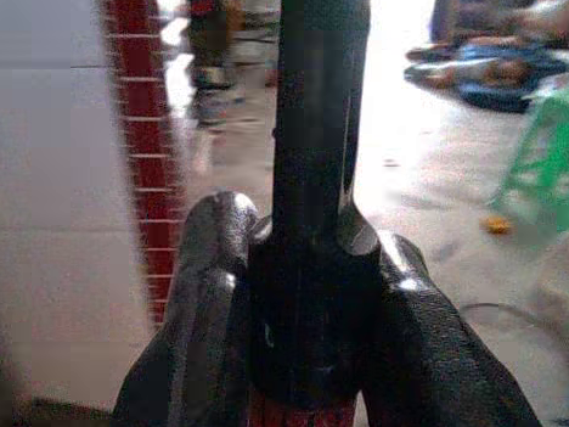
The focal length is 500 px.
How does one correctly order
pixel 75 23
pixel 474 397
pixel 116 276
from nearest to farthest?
pixel 474 397, pixel 75 23, pixel 116 276

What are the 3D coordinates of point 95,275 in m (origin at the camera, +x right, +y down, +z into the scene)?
(-0.301, 0.099, 0.777)

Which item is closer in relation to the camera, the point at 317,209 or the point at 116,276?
the point at 317,209

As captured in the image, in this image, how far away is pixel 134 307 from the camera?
80.2 cm

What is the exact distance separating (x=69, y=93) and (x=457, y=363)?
0.66 m

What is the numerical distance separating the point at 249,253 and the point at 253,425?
35 millimetres

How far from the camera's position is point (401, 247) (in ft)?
0.29

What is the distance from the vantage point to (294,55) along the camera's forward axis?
6.7cm

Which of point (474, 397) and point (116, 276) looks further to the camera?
point (116, 276)

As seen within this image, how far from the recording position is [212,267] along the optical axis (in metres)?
0.08

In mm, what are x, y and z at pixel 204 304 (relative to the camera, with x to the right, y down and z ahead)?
(-11, 13, 69)

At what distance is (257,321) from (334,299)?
0.01 m

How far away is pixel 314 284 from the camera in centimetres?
7.3

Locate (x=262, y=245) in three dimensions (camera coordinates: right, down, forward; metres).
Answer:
(-0.004, 0.005, 0.076)

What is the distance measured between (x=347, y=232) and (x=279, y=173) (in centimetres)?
1.3

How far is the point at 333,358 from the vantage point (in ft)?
0.26

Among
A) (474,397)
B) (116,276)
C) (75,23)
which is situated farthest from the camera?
(116,276)

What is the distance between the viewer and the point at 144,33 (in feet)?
1.91

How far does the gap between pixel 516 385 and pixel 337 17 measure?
0.05 meters

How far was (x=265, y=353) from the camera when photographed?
82mm

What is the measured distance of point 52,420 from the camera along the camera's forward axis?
2.950ft

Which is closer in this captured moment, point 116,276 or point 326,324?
point 326,324
